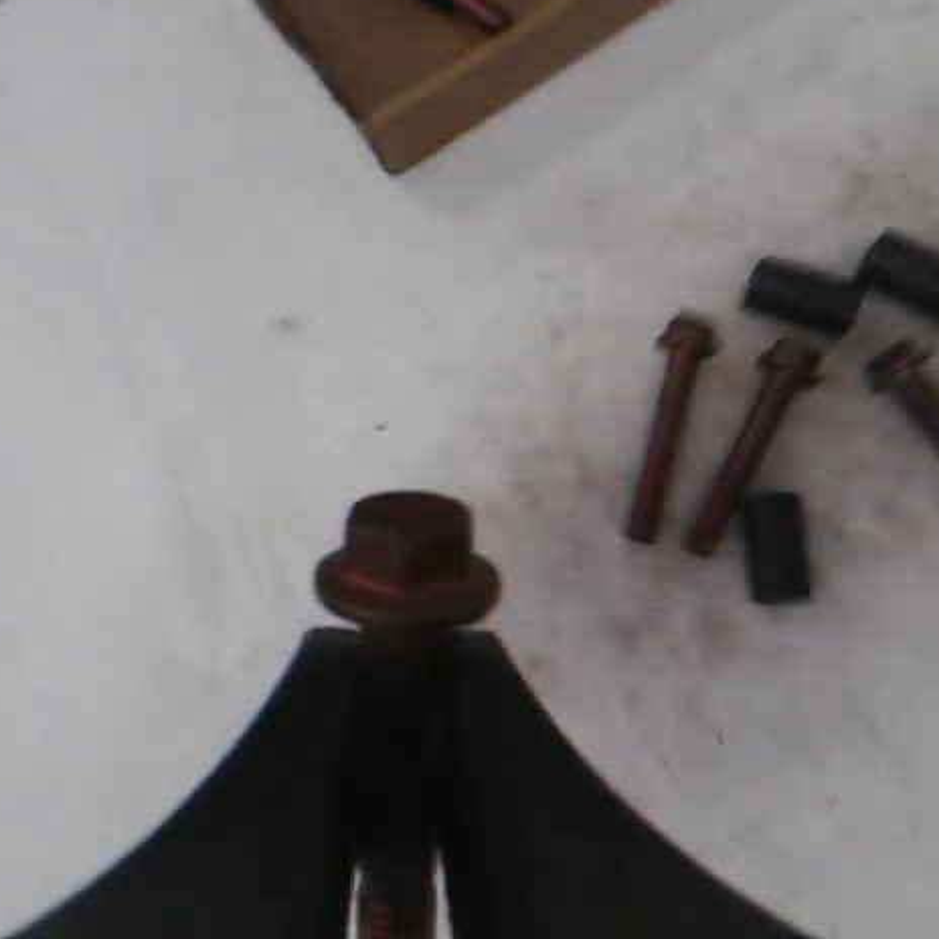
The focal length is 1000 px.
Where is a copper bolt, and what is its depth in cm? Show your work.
Pixel: (687, 340)
Endpoints: (627, 534), (696, 316)
Apparent size = √((696 − 627)² + (534 − 316)²) = 229 px
Physical size ≈ 7.4 cm
Distance = focal length × physical size / apparent size = 1000 × 7.4 / 229 = 32.3 cm
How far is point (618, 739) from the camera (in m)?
0.315
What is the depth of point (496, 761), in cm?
8.4
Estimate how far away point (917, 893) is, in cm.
29.1
